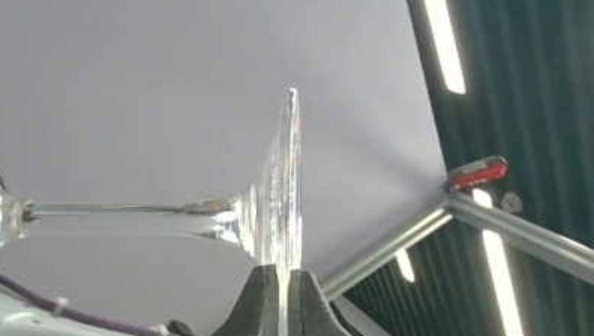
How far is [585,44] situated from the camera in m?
2.35

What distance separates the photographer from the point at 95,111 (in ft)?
2.60

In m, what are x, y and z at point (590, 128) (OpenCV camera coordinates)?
(1.143, -0.153, 2.514)

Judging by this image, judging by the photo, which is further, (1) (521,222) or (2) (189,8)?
(1) (521,222)

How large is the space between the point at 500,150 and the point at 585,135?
56.1cm

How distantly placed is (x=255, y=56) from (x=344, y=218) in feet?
0.99

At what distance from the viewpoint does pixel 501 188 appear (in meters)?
3.24

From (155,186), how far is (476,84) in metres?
2.43

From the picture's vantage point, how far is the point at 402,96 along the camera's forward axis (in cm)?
100.7

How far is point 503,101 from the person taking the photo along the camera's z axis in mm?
2904

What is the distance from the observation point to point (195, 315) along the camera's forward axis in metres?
0.94

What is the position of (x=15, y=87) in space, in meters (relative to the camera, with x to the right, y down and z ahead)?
(-0.323, -0.092, 0.742)

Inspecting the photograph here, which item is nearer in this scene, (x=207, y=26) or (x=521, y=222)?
(x=207, y=26)

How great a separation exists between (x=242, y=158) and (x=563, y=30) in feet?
6.23

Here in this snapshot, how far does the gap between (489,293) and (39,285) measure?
3647 millimetres

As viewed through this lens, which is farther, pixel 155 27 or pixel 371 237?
pixel 371 237

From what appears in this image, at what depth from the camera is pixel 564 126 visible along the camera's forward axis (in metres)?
2.64

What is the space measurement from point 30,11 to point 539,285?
3343 mm

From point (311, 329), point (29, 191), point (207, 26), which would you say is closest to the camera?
point (311, 329)

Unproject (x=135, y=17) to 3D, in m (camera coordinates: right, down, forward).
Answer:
(-0.194, -0.181, 0.784)

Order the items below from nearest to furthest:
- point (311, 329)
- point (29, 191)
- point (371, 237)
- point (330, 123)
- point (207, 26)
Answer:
point (311, 329) → point (29, 191) → point (207, 26) → point (330, 123) → point (371, 237)

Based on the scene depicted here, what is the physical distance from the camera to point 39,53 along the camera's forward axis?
0.74m

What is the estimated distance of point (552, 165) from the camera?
2814mm
